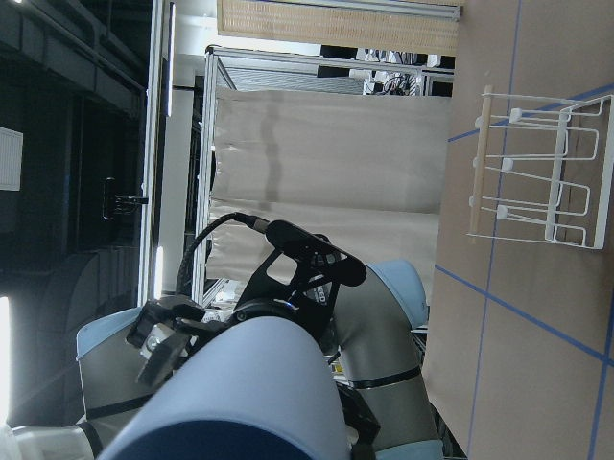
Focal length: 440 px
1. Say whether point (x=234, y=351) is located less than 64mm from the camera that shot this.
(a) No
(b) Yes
(a)
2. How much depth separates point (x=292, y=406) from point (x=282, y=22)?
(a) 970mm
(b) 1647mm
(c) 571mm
(b)
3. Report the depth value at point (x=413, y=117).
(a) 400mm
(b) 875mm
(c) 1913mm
(c)
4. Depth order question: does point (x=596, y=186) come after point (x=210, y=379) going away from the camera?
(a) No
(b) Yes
(b)
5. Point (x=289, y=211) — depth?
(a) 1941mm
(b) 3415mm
(a)
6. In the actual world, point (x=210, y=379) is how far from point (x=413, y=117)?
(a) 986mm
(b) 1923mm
(b)
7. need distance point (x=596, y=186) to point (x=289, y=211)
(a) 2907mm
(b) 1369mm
(b)
